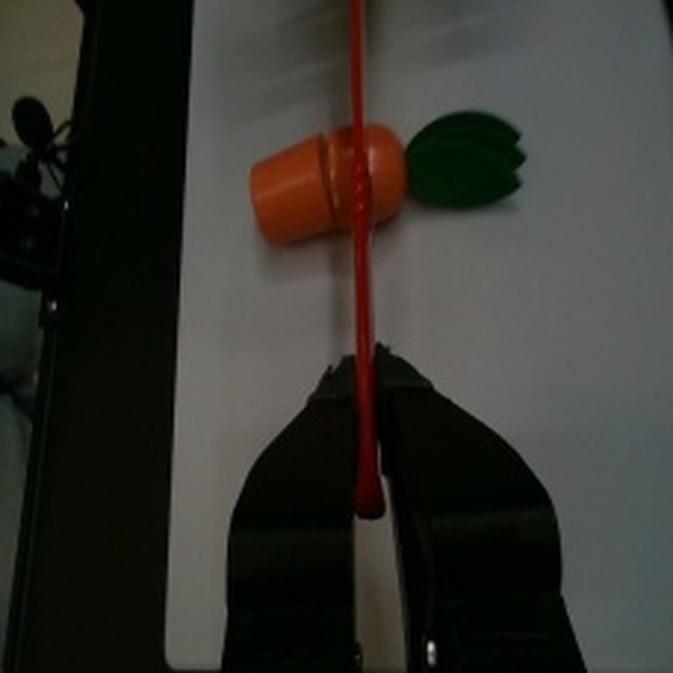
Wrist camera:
Please estimate how far the point at [659, 30] lies from the point at [565, 255].
(A) 0.167 m (B) 0.093 m
Answer:
(B) 0.093 m
Distance of the point at [208, 597] from the lens?
(A) 0.324 m (B) 0.204 m
Answer:
(B) 0.204 m
What is the depth value of the point at [659, 119]?
(A) 0.325 m (B) 0.199 m
Answer:
(B) 0.199 m
In this picture, how far from the camera is the point at [565, 255]?
(A) 0.197 m (B) 0.121 m
Answer:
(A) 0.197 m
Which lies at a shorter distance from the camera: the point at [659, 30] or the point at [113, 352]?
(A) the point at [113, 352] (B) the point at [659, 30]
Answer:
(B) the point at [659, 30]
Compute the depth of the point at [160, 54] in camera coordinates.
(A) 0.144 m (B) 0.292 m
Answer:
(B) 0.292 m
The point at [606, 205] is how far from the camera?
(A) 0.197 m (B) 0.339 m (C) 1.009 m (D) 0.585 m
Answer:
(A) 0.197 m
